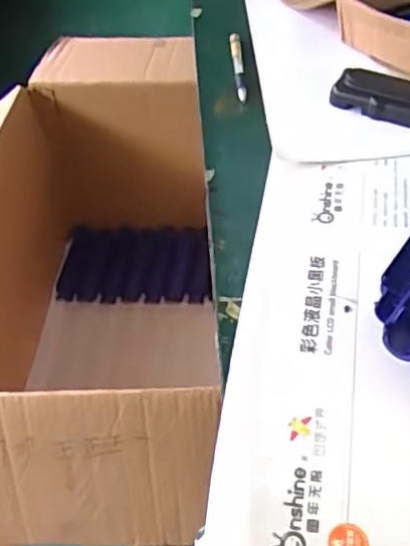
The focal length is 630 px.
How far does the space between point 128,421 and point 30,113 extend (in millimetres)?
648

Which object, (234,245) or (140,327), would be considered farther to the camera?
(140,327)

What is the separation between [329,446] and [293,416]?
1.13 inches

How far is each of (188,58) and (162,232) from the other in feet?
0.963

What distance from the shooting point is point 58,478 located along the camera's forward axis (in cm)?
63.3

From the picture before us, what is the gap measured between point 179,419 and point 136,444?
5.3 cm

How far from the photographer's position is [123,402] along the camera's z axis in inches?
23.38

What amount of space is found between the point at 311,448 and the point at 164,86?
28.03 inches

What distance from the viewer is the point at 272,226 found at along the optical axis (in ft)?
1.700

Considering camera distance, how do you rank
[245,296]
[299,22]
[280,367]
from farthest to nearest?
1. [299,22]
2. [245,296]
3. [280,367]

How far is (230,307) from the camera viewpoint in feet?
1.546

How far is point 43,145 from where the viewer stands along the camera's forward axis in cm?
107.3

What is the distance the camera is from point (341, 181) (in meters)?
0.564

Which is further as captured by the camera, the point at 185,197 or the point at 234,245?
the point at 185,197

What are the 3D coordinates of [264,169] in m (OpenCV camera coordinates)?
(0.054, -0.095, 0.572)

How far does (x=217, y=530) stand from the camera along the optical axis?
37.5 centimetres

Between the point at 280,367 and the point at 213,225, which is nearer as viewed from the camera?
the point at 280,367

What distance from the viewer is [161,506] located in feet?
2.070

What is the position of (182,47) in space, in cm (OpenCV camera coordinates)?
(-3.6, -36.6, 103.0)

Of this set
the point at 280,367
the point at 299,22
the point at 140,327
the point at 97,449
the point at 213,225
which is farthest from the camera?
the point at 140,327

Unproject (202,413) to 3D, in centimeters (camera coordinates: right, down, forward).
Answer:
(-0.2, 12.9, 58.2)

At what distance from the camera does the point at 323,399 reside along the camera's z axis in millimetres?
410

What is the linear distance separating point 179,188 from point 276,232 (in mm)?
610
